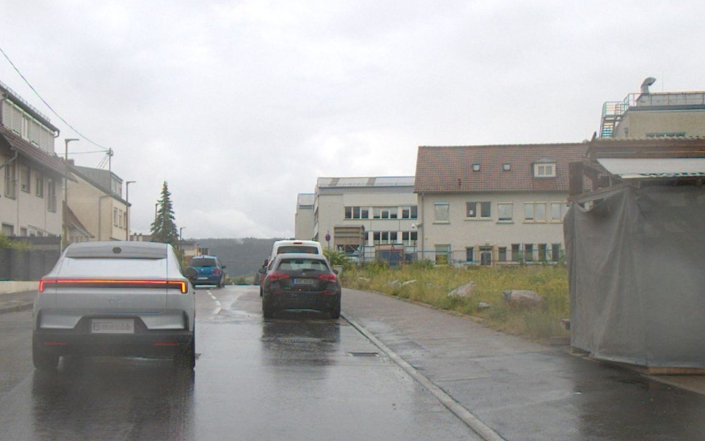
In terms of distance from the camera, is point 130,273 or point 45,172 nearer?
point 130,273

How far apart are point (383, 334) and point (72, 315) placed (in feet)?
26.1

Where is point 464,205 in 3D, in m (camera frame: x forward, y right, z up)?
(79.15, 8.80, 1.13)

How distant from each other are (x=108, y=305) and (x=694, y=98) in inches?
2982

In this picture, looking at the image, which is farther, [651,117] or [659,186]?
[651,117]

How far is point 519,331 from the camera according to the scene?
16754mm

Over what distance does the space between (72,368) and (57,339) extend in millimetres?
348

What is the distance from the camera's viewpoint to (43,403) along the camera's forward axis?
1087 cm

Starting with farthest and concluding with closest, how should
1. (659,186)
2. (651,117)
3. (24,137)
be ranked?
(651,117) → (24,137) → (659,186)

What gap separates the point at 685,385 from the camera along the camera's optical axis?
33.7 ft

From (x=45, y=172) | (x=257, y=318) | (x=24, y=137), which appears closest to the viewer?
(x=257, y=318)

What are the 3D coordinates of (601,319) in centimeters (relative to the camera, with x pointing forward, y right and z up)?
(1263, 310, -118)

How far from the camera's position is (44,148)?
55929 mm

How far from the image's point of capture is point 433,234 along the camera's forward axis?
79330mm

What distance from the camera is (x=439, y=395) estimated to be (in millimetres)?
10772

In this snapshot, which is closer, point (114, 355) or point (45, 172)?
point (114, 355)

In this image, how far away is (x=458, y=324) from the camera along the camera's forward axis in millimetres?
18997

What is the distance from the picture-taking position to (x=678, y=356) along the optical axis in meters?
11.1

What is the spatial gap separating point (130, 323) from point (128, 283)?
1.41 ft

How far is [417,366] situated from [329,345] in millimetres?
9446

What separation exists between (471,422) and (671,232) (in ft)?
11.8

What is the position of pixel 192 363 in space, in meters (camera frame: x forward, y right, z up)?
(11.40, -1.86, -1.58)

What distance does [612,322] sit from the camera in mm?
11949
